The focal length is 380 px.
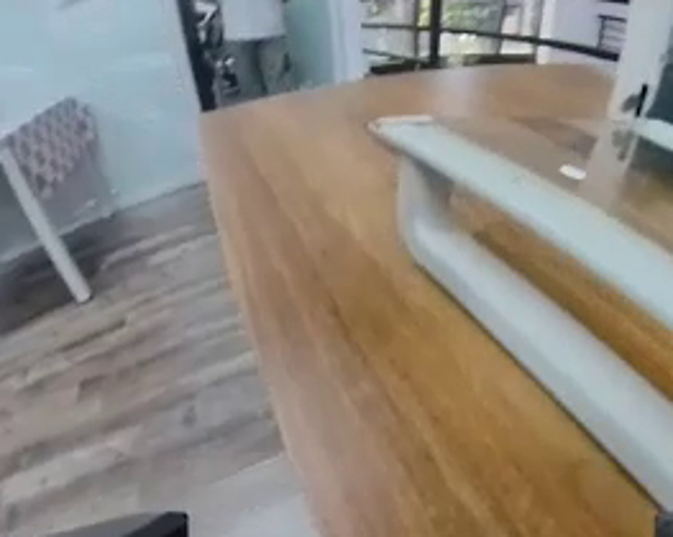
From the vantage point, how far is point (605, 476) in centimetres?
9.0

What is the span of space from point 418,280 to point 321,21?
110.17 inches

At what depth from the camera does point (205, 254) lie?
1.769 metres

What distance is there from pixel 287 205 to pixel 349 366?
0.464 ft

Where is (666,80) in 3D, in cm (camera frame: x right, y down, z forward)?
(23.1, -15.1, 21.2)

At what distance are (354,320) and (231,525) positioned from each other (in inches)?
33.90

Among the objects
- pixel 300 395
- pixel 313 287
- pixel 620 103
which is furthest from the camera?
pixel 620 103

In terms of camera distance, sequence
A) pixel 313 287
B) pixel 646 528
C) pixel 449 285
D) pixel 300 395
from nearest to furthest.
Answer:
pixel 646 528
pixel 300 395
pixel 449 285
pixel 313 287

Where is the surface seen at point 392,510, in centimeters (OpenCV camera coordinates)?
(1.4, 6.8, 9.5)

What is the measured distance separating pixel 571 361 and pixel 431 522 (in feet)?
0.230

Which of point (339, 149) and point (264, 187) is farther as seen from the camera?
point (339, 149)

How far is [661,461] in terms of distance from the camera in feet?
0.253

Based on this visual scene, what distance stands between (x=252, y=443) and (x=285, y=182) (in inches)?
33.66

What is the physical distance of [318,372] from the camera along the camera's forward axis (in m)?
0.141

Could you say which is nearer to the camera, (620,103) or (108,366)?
(620,103)

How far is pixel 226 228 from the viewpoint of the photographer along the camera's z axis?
0.782ft

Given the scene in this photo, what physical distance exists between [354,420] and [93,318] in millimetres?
1691

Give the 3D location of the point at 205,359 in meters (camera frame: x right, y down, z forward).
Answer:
(-0.428, 0.282, 1.224)

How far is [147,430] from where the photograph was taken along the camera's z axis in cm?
101.3

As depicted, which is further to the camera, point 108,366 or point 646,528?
point 108,366

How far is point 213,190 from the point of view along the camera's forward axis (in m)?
0.288

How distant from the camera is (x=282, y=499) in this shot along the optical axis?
31.66 inches

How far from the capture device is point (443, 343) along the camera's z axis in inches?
5.68
